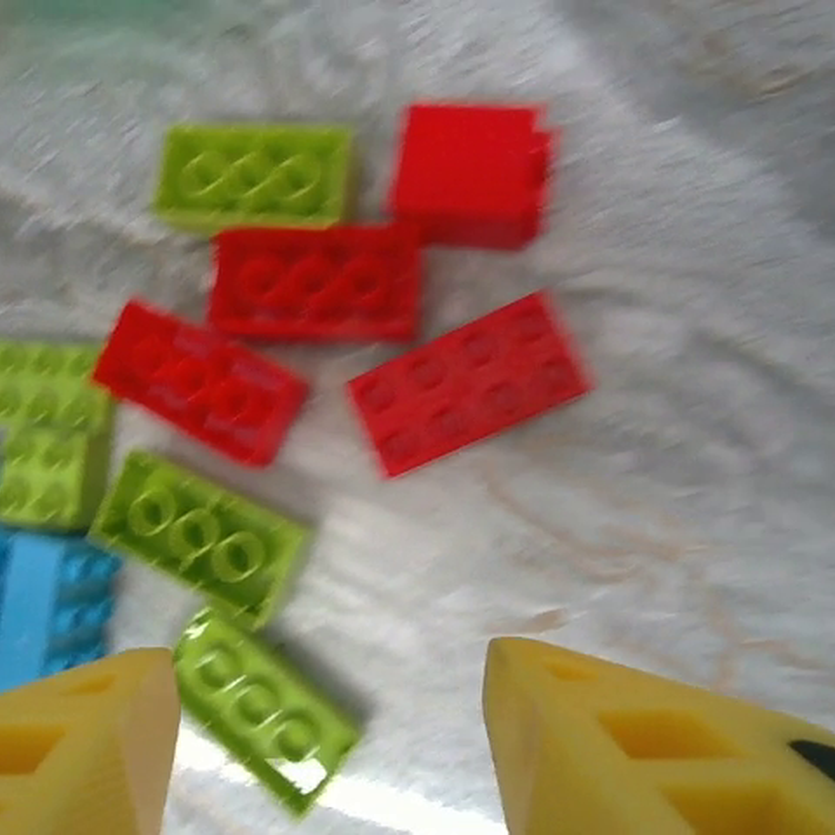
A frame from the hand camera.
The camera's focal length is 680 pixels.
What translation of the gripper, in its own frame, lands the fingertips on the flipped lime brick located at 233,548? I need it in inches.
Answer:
Left 1.1 in; down 2.1 in; forward 4.1 in.
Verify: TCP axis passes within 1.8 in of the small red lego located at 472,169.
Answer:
No.
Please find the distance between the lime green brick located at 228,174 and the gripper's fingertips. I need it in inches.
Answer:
6.8 in.
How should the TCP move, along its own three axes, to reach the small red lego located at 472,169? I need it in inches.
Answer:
Right 1.6 in; up 2.1 in; forward 5.1 in.
